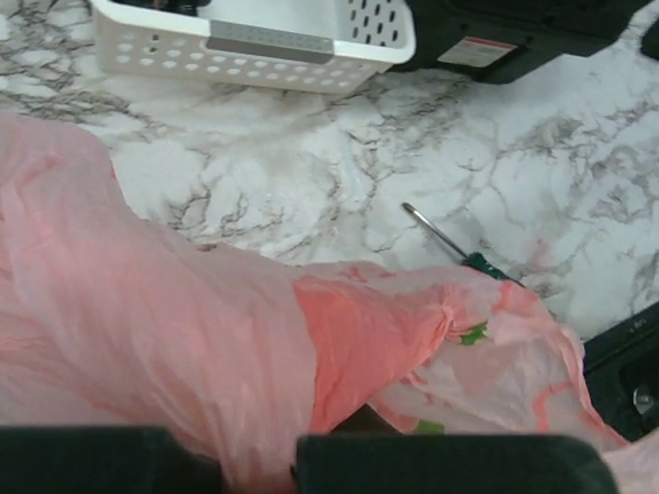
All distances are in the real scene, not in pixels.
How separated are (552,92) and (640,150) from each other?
140 millimetres

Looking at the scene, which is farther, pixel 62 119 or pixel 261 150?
pixel 261 150

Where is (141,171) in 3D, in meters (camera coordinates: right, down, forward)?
(-0.127, -0.051, 0.351)

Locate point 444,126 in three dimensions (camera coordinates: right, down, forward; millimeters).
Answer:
(103, -108, 479)

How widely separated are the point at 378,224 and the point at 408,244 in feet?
0.10

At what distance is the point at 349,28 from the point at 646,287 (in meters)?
0.41

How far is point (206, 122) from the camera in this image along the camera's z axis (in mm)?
379

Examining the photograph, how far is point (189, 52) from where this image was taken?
0.34 m

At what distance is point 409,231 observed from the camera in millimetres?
439

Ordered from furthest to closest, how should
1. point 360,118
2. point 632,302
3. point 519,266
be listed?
point 632,302, point 519,266, point 360,118

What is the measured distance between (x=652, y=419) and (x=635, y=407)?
0.082 ft

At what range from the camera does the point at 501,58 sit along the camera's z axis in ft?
1.53

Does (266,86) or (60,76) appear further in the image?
(266,86)

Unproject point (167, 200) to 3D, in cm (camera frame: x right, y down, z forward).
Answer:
(-11.0, -3.1, 35.6)

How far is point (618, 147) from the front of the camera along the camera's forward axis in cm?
58.6

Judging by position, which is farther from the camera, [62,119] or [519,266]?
[519,266]

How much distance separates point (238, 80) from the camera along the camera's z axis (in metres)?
0.38

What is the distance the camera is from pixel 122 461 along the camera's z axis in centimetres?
3.1

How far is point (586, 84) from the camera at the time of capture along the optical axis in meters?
0.58

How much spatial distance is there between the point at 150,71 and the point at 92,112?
4.8 centimetres

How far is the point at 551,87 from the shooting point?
0.56 meters

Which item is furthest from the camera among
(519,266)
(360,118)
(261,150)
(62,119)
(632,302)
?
(632,302)

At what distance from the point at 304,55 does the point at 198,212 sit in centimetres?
12.6
